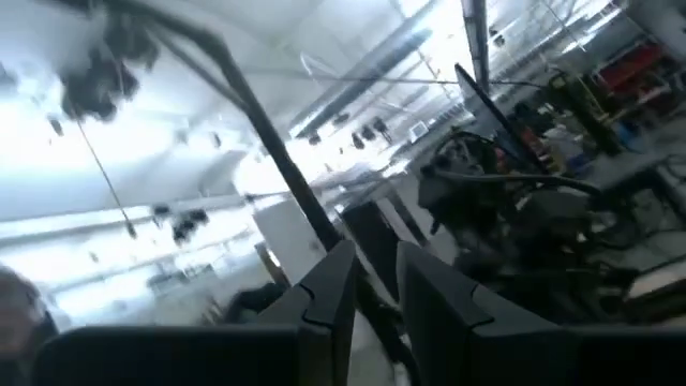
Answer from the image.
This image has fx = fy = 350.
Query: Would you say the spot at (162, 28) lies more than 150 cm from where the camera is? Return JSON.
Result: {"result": true}
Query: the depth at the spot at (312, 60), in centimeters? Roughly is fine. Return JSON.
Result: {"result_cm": 304}
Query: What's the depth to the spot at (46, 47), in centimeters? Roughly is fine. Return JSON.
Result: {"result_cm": 193}
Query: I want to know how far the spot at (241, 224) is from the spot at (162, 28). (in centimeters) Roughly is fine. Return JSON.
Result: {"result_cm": 201}
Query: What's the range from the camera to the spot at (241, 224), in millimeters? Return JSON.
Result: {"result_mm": 3617}
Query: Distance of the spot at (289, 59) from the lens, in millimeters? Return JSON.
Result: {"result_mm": 2929}
